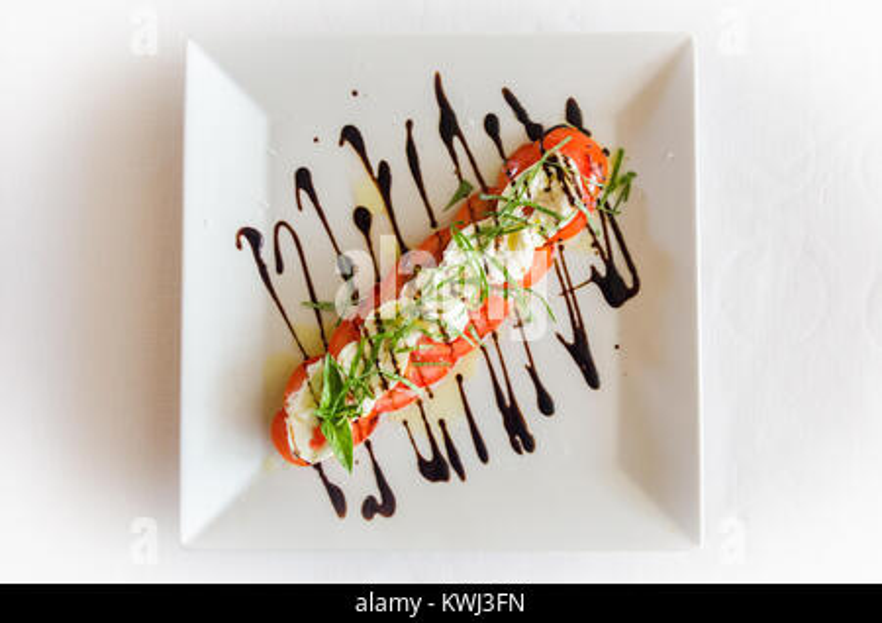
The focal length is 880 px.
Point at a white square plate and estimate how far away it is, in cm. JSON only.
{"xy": [251, 347], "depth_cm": 45.6}
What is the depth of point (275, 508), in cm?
44.7
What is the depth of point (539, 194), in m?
0.45
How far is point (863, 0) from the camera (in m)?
0.49
